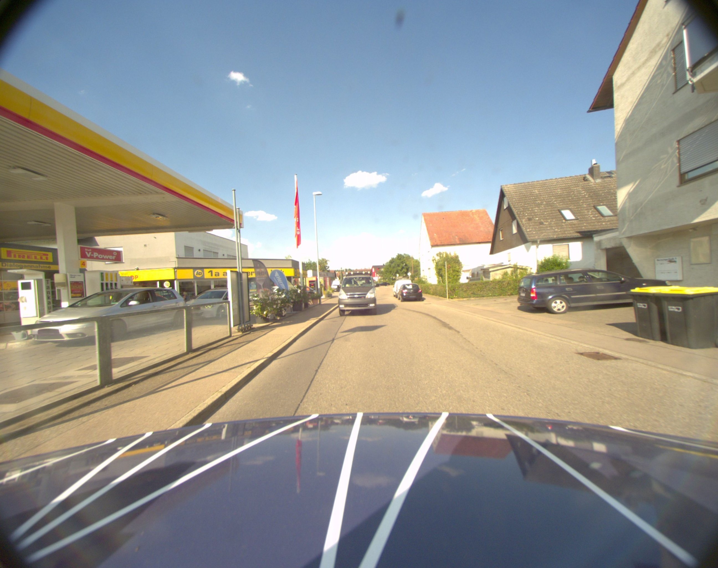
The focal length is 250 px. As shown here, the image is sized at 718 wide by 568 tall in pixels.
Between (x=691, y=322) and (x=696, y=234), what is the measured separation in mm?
6626

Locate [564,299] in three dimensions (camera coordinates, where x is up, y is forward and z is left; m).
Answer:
(-0.43, 8.73, -7.08)

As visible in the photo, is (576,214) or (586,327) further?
(576,214)

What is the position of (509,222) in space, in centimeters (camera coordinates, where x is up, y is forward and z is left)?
(610, 2407, -1426)

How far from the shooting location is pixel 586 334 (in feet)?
21.5

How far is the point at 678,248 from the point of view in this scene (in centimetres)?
875

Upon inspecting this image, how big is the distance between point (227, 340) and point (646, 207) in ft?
46.8

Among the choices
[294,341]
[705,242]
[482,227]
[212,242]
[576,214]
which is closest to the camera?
[294,341]

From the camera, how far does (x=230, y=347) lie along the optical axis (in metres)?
6.51

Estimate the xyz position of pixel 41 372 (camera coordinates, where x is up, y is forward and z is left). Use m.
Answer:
(-1.79, 5.26, 6.65)

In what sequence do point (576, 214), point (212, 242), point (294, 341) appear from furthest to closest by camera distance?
1. point (212, 242)
2. point (576, 214)
3. point (294, 341)

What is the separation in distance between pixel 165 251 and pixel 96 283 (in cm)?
1178

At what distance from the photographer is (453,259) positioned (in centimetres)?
2139

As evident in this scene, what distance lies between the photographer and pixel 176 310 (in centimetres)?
972

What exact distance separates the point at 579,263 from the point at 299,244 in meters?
20.4

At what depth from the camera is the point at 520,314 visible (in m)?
10.2

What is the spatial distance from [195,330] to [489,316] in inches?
465

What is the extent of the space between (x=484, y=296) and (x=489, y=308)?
5.34 m

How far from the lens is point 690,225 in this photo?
24.1 ft

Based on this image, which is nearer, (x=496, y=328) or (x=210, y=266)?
(x=496, y=328)

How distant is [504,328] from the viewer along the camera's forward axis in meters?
8.23

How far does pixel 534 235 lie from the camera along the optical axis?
63.6 feet

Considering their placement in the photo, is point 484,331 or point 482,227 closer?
point 484,331
